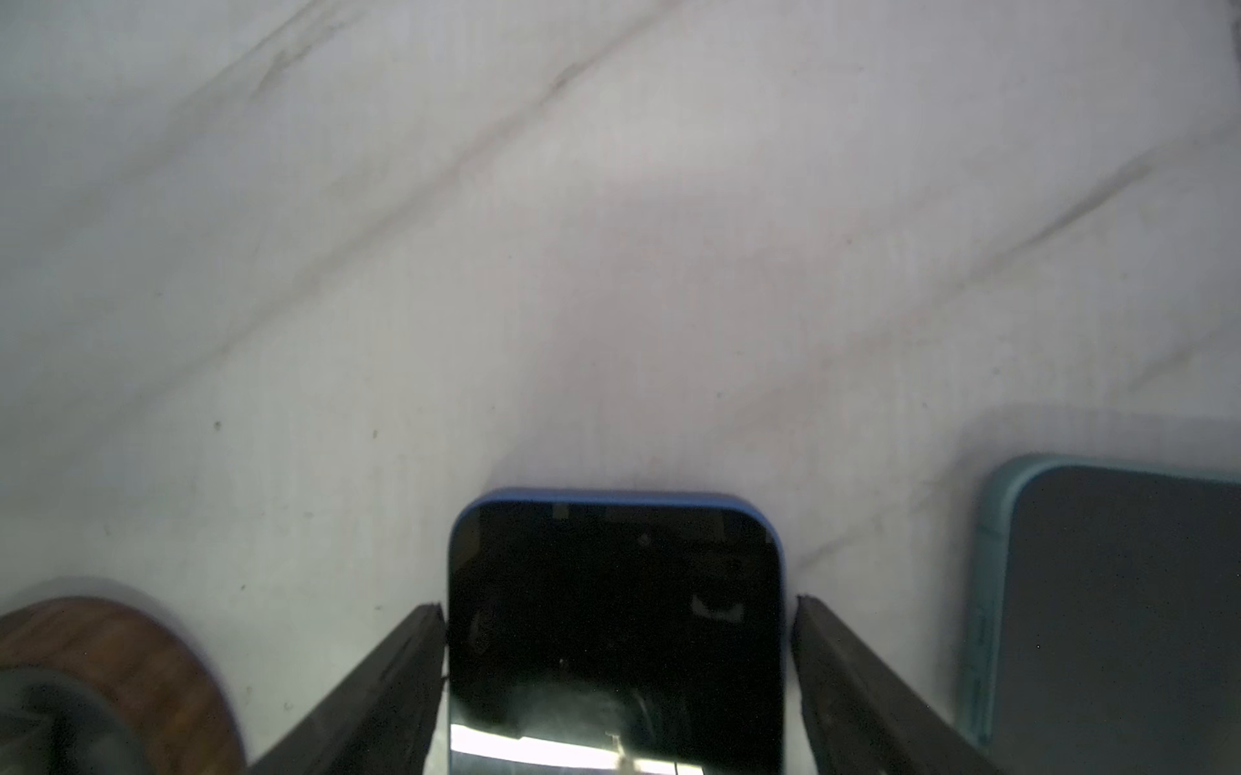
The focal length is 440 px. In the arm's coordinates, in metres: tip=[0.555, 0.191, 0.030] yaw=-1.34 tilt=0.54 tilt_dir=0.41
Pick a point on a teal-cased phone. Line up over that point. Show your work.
Teal-cased phone: pixel (1108, 626)
Going straight down, the gripper lands at: (615, 626)
Error right in the image ≈ 0.098 m
Error up in the image ≈ 0.006 m
Image right, in the arm's axes = (cos(yaw), sin(yaw)) = (cos(-1.34), sin(-1.34)) = (0.229, -0.973)
Image up, in the arm's axes = (-sin(yaw), cos(yaw)) = (0.973, 0.229)
Move = error right · image right + error up · image up = 0.098 · (0.229, -0.973) + 0.006 · (0.973, 0.229) = (0.028, -0.094) m
New position = tip + move = (0.555, 0.191) + (0.028, -0.094) = (0.583, 0.097) m
Distance to move = √(0.028² + (-0.094)²) = 0.098 m
Lined up before the move (within 0.02 m)? 0.098 ≥ 0.02, so no
